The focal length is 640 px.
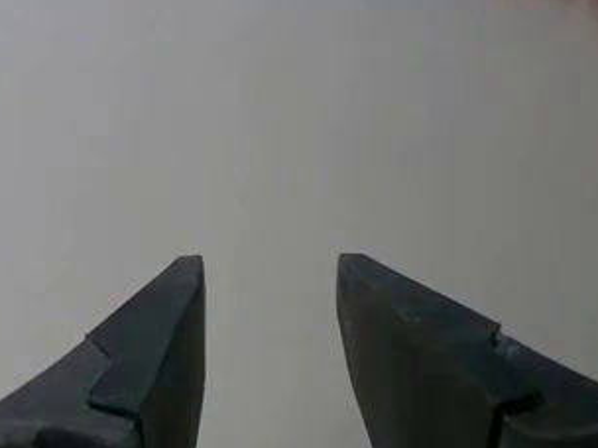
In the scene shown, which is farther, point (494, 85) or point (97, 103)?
point (97, 103)

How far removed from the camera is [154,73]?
0.272 m

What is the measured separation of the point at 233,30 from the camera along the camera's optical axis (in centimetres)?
27.3

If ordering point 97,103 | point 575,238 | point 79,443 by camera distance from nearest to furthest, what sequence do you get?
point 79,443 → point 575,238 → point 97,103

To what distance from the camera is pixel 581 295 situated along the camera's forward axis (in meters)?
0.210

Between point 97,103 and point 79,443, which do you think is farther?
point 97,103

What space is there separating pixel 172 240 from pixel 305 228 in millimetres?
51

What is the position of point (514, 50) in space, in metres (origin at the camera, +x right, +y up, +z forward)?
(0.079, 0.065, 0.246)

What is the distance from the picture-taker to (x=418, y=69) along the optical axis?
24.9 cm

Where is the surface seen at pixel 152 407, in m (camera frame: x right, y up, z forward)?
(-0.015, -0.019, 0.066)

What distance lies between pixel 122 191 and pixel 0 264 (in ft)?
0.193

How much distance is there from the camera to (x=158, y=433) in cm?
7.1

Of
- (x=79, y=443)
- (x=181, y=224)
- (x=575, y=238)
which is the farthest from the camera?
(x=181, y=224)

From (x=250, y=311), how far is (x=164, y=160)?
0.074 m

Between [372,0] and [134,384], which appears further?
[372,0]

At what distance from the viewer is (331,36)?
26.3cm

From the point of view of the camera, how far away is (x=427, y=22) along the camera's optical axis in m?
0.257

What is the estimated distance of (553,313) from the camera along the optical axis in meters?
0.209

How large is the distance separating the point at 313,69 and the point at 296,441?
0.461 ft

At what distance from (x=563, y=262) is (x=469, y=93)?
6.9 cm

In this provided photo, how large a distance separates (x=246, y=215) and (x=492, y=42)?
0.114 meters

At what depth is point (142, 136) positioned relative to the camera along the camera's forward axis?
0.260 m

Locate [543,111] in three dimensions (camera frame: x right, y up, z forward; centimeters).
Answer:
(8.5, 4.0, 23.4)
